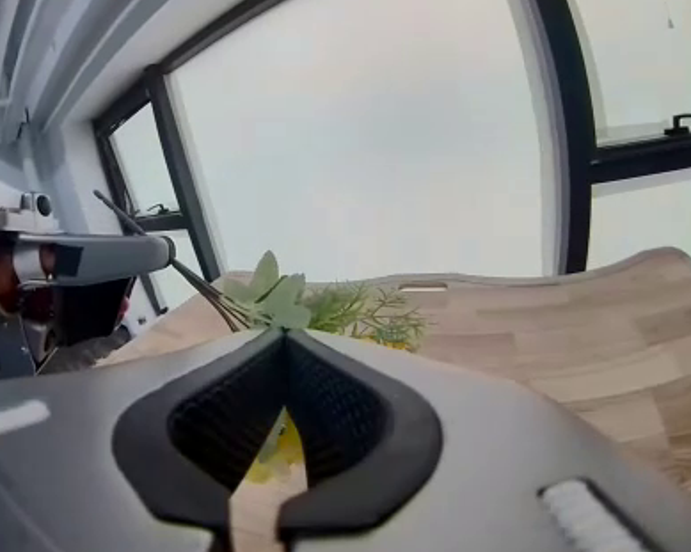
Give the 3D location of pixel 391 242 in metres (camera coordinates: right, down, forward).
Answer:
(0.189, -0.132, 1.108)

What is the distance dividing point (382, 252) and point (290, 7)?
1087 mm

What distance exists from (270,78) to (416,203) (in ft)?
2.583

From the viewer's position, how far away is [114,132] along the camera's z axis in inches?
50.12

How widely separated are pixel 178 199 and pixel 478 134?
144.8cm

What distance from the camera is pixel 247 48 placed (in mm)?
820

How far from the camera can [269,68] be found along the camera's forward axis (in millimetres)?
852

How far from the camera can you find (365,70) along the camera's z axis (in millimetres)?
778

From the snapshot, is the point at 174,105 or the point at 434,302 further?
the point at 174,105

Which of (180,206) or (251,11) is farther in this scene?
(180,206)

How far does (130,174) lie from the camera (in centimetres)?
146.3

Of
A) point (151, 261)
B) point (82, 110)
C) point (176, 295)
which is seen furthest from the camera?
point (176, 295)

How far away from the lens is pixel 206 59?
2.904ft

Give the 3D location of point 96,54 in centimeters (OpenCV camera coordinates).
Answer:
(-122.7, -104.2, 66.2)

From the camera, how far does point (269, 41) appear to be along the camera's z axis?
786 mm

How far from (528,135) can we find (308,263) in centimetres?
103.8

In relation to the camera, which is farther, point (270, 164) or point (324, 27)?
point (270, 164)

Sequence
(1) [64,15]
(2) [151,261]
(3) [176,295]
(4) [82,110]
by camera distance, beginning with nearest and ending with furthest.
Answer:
(2) [151,261], (1) [64,15], (4) [82,110], (3) [176,295]

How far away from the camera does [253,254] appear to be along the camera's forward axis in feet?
4.595

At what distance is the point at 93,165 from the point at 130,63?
101.0cm

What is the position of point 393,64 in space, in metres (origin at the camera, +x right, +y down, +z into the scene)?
(0.200, -0.702, 0.746)

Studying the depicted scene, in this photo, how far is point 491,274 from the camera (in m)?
1.047

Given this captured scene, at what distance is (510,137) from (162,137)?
5.222 ft
